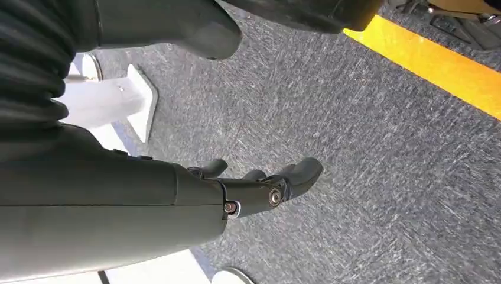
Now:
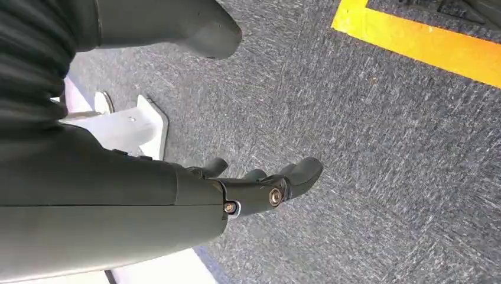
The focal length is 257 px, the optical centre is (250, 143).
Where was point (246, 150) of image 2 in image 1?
[233, 134]
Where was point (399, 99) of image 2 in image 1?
[383, 103]
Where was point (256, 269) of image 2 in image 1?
[231, 247]
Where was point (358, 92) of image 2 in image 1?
[347, 91]
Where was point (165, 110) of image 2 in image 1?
[156, 84]
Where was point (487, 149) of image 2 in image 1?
[453, 161]
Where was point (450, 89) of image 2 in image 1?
[430, 101]
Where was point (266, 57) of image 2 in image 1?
[262, 44]
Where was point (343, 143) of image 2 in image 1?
[326, 139]
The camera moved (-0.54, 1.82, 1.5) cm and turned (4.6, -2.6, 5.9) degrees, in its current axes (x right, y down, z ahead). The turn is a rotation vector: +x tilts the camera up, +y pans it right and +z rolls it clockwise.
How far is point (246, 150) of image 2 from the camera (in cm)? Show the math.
In image 1: (233, 134)
Lens distortion: small
Corrected for the turn = (233, 134) rotated by (-4.6, 2.6, -5.9) degrees = (245, 156)
Shift in y = 156 - 150 = 6 px, too small to triangulate
Depth ≈ 85.3 cm
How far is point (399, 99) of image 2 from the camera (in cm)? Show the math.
In image 1: (383, 103)
Lens distortion: small
Corrected for the turn = (383, 103) rotated by (-4.6, 2.6, -5.9) degrees = (393, 109)
Shift in y = 109 - 99 = 10 px
Pixels from centre = 109 - 143 = -34 px
Depth = (focal length * move down - pixels from centre * move ahead) / shift = (257 * 1.82 - (-34) * 1.5) / 10 = (467.74 - (-51)) / 10 = 518.74 / 10 = 51.9 cm
